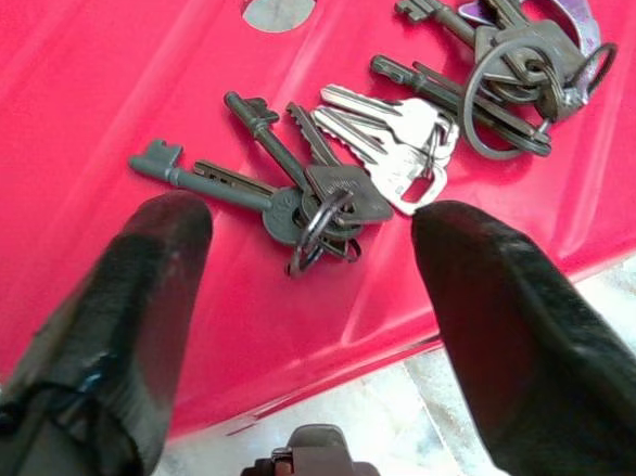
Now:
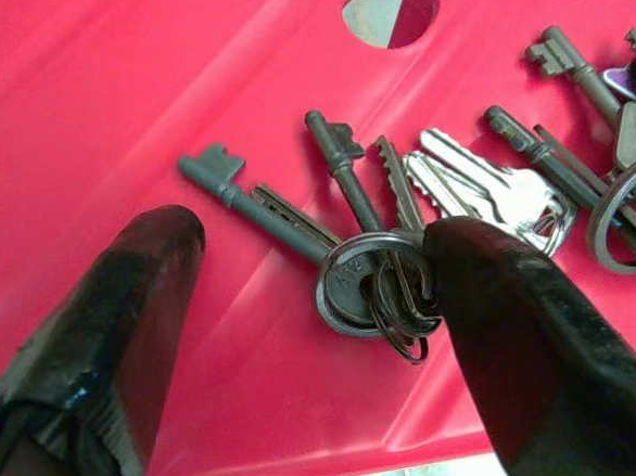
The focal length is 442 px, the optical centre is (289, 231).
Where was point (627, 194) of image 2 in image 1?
[481, 92]
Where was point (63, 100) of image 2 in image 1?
[20, 127]
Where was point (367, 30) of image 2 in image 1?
[264, 22]
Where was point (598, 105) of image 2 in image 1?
[459, 35]
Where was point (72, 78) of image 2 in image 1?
[24, 109]
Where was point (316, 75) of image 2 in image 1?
[223, 63]
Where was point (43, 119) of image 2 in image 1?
[7, 145]
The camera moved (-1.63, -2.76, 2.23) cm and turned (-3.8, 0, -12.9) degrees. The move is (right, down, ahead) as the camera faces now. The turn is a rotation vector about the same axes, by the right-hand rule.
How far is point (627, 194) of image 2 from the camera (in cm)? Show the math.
Same point in image 1: (481, 92)
Lens distortion: small
Corrected for the turn = (481, 92) rotated by (3.8, 0, 12.9) degrees = (515, 107)
Parallax in x = 515 - 627 = -112 px
Pixels from centre = 515 - 289 = 226 px
Depth = (focal length * move right - pixels from centre * move ahead) / parallax = (442 * (-1.63) - 226 * 2.23) / (-112) = (-720.46 - 503.98) / (-112) = -1224.44 / (-112) = 10.9 cm
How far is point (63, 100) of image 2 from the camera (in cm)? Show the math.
Same point in image 1: (20, 127)
Lens distortion: small
Corrected for the turn = (20, 127) rotated by (3.8, 0, 12.9) degrees = (48, 36)
Parallax in y = 36 - 100 = -64 px
Pixels from centre = 36 - 231 = -195 px
Depth = (focal length * move down - pixels from centre * move ahead) / parallax = (442 * (-2.76) - (-195) * 2.23) / (-64) = (-1219.92 - (-434.85)) / (-64) = -785.07 / (-64) = 12.3 cm
